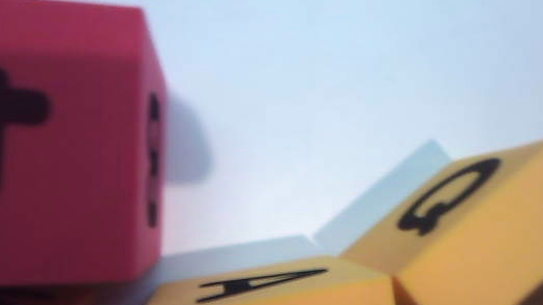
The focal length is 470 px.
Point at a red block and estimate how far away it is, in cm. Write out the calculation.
Pixel: (74, 90)
Opposite edges: (74, 3), (74, 282)
Apparent size = 282 - 3 = 279 px
True size: about 4.9 cm
Depth = focal length * true size / apparent size = 470 * 4.9 / 279 = 8.3 cm
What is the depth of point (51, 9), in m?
0.08
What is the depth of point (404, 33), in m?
0.15
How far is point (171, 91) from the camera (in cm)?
13.5
